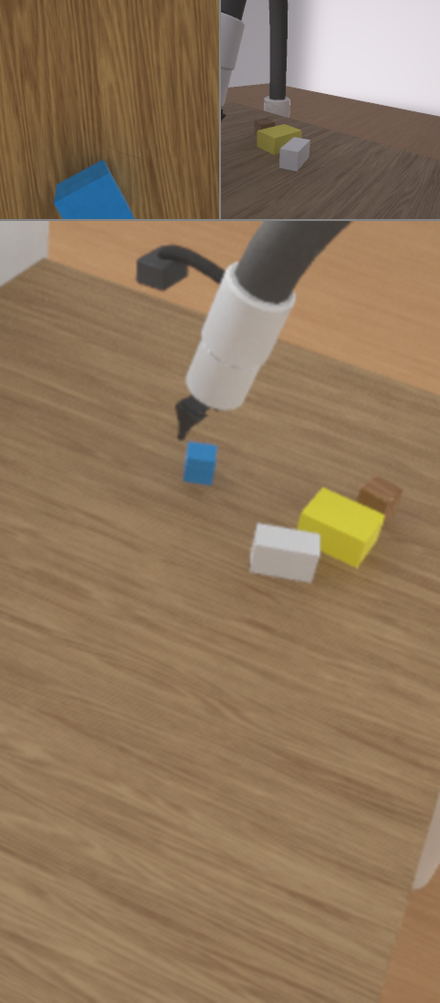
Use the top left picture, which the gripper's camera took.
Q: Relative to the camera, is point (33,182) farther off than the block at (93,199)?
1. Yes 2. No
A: 1
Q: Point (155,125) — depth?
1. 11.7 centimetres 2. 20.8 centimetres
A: 2
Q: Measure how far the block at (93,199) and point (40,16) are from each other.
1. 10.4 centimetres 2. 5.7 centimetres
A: 1
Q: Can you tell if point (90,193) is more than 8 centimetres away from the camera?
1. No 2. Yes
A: 2
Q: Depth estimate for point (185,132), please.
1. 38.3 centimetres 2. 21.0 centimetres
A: 2
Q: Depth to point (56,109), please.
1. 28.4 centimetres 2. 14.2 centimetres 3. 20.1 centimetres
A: 3
